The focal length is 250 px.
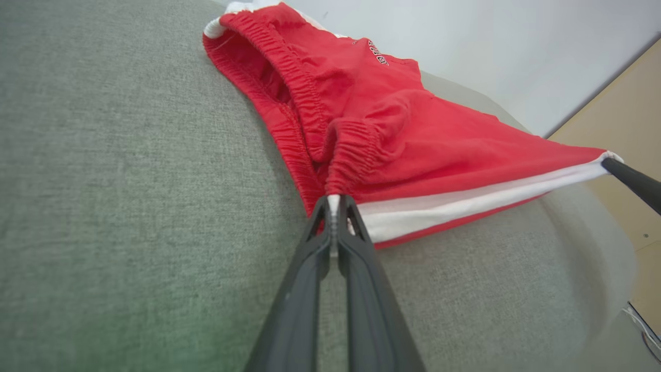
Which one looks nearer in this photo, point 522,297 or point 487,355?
point 487,355

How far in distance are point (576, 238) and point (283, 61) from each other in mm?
381

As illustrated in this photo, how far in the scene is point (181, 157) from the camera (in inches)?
4.75

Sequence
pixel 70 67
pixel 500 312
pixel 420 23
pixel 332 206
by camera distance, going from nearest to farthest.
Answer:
pixel 332 206 → pixel 70 67 → pixel 500 312 → pixel 420 23

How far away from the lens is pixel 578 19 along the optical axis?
26.15 inches

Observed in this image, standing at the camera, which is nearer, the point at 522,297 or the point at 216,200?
the point at 216,200

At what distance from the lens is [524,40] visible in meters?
0.672

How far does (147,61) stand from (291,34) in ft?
0.349

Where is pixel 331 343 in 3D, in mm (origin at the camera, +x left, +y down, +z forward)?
(-1, 65, 108)

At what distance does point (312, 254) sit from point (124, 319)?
0.069m

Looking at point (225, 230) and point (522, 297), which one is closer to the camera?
point (225, 230)

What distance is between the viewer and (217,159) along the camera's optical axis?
5.09 inches

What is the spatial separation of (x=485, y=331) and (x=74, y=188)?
222 millimetres

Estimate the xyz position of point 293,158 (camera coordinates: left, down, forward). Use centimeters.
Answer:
(2.1, -2.2, 14.3)

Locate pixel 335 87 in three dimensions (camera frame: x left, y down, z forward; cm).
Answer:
(-0.4, -7.9, 17.9)

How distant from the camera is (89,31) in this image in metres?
0.145

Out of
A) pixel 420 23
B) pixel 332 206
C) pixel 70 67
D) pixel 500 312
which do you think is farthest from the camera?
pixel 420 23

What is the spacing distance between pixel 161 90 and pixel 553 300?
0.326 m

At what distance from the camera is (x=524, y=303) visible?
17.9cm

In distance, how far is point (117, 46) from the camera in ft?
0.482

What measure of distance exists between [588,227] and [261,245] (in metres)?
0.445

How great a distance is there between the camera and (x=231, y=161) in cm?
13.3

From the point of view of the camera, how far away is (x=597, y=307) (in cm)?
22.3
